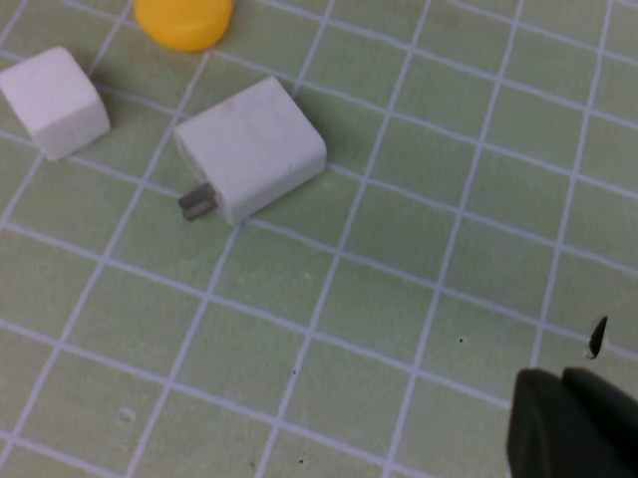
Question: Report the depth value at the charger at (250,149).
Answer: 26.8 centimeters

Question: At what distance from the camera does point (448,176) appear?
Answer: 30.8 centimeters

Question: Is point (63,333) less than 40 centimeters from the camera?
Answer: Yes

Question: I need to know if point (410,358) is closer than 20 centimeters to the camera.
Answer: No

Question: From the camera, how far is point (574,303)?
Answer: 28.9 centimeters

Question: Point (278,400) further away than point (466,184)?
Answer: No

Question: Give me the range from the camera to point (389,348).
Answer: 27.3 centimeters

